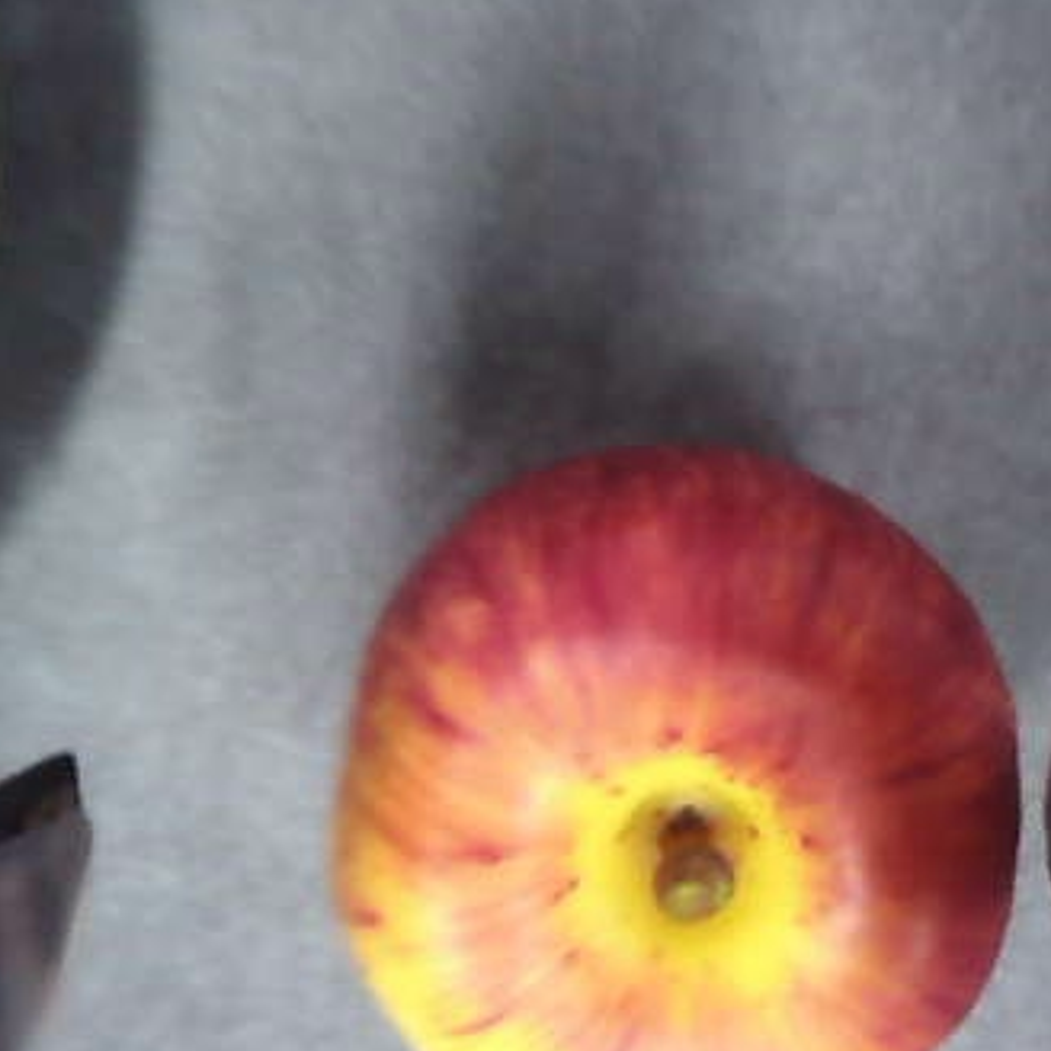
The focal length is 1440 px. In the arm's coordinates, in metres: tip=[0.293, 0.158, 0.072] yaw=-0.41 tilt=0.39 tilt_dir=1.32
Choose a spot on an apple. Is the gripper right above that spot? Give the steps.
Apple: at (687, 796)
Going straight down, the gripper lands at: (578, 796)
Error right in the picture ~ 0.010 m
Error up in the picture ~ 0.001 m
Picture right, in the arm's axes = (cos(yaw), sin(yaw)) = (cos(-0.41), sin(-0.41)) = (0.917, -0.399)
Picture up, in the arm's axes = (-sin(yaw), cos(yaw)) = (0.399, 0.917)
Move = error right * picture right + error up * picture up = 0.010 * (0.917, -0.399) + 0.001 * (0.399, 0.917) = (0.010, -0.003) m
New position = tip + move = (0.293, 0.158) + (0.010, -0.003) = (0.303, 0.155) m
Length of the move = sqrt(0.010**2 + (-0.003)**2) = 0.010 m
Lined up (within 0.02 m)? 0.010 < 0.02, so yes
